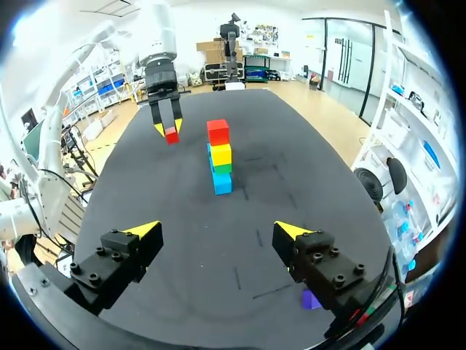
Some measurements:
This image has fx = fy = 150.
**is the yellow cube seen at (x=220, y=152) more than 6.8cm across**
Nope.

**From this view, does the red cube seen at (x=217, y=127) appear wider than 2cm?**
Yep.

